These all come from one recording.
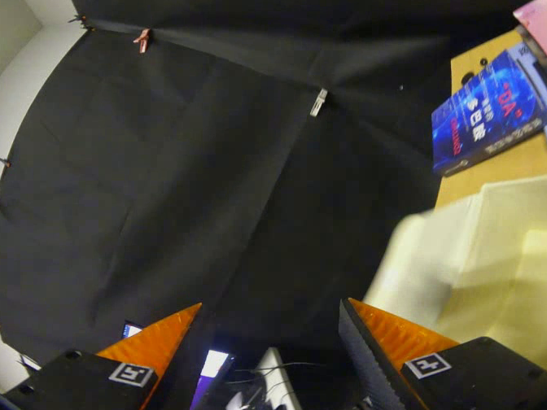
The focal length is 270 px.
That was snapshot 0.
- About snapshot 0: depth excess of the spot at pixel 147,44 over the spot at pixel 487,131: 51.2 centimeters.
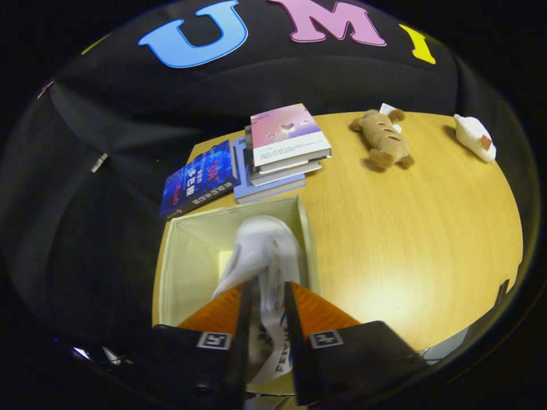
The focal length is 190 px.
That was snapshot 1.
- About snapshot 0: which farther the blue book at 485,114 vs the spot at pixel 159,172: The spot at pixel 159,172.
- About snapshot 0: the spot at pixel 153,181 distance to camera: 83.4 centimeters.
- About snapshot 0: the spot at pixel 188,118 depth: 85.1 centimeters.
